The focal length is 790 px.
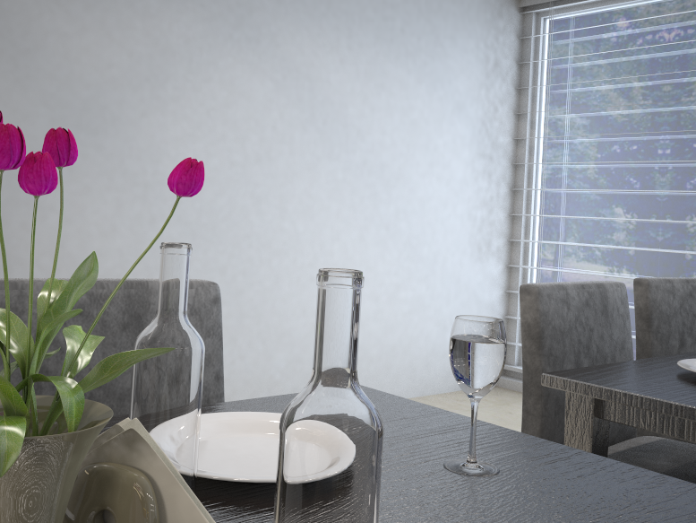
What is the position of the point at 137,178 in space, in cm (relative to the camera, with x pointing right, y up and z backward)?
(-77, 31, -289)

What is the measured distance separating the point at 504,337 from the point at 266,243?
2.61 meters

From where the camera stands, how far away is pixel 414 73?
380 centimetres

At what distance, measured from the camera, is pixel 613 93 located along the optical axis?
401cm

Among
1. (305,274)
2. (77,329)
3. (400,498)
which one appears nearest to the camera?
(77,329)

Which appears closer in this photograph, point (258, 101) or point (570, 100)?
point (258, 101)

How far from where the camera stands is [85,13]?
2705 millimetres

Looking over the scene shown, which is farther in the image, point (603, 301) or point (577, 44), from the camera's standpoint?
point (577, 44)

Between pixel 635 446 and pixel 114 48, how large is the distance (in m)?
2.17

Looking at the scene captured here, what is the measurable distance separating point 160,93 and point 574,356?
1.99m

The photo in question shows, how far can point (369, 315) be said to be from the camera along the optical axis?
3.72 metres

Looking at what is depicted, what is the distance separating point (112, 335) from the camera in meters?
1.03

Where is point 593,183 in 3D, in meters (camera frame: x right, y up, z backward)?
(1.28, 0.41, -4.10)

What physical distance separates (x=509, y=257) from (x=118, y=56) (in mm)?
2448

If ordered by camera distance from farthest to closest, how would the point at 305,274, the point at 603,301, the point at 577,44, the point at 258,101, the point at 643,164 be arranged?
the point at 577,44
the point at 643,164
the point at 305,274
the point at 258,101
the point at 603,301

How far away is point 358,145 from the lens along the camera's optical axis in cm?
360

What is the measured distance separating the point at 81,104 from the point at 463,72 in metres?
2.06

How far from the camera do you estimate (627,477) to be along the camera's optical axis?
2.49 feet

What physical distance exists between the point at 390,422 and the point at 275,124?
252cm

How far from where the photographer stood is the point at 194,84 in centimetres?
301

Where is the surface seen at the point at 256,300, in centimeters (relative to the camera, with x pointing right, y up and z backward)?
(-38, -16, -329)

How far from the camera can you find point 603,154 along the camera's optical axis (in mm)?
4057
